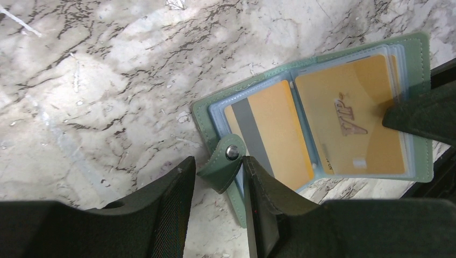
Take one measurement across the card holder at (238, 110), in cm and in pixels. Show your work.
Physical span ≈ 9.8 cm
Edges: (309, 58), (318, 178)
Span in pixels = √((318 - 309)² + (178 - 58)²) = 120 px
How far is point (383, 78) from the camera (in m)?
0.135
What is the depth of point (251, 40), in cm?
16.0
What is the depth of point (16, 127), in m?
0.117
